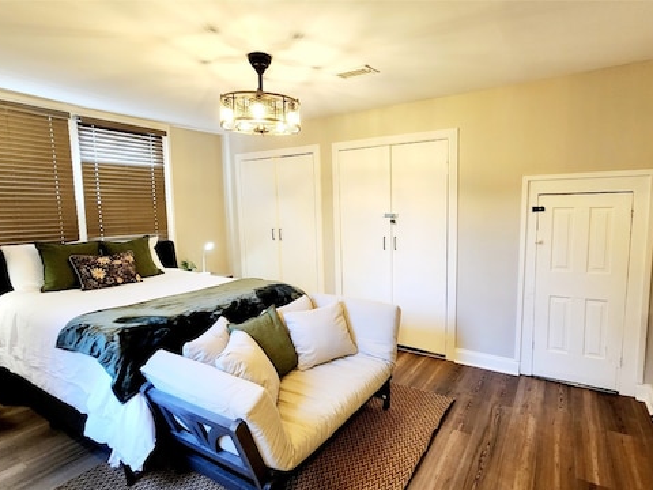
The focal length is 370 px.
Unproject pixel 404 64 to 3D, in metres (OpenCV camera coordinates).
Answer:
(0.52, -1.17, 2.36)

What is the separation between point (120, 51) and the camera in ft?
7.27

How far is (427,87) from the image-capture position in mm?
2825

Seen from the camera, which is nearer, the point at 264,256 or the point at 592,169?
the point at 592,169

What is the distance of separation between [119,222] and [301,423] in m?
3.04

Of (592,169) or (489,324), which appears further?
(489,324)

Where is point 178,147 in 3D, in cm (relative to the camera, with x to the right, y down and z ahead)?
(-164, -109, 424)

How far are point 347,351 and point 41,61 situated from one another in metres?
2.64

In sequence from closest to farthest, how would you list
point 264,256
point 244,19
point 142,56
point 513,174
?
1. point 244,19
2. point 142,56
3. point 513,174
4. point 264,256

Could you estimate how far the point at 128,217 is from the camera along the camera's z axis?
12.6 ft

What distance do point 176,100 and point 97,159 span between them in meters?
1.07

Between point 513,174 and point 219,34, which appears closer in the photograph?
point 219,34

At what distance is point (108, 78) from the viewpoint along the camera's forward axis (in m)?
2.69

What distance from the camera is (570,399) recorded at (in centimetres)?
249

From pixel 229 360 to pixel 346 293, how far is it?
2.18 meters

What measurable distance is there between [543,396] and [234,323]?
223 centimetres

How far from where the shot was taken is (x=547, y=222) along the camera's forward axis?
267 centimetres

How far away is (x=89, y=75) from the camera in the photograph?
2638mm

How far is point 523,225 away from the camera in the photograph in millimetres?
2760

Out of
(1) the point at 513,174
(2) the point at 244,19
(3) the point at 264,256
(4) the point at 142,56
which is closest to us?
(2) the point at 244,19

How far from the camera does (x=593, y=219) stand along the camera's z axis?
2.50 meters

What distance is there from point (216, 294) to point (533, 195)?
248 centimetres

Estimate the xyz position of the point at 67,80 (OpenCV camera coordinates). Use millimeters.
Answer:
(-1842, -1173, 2755)
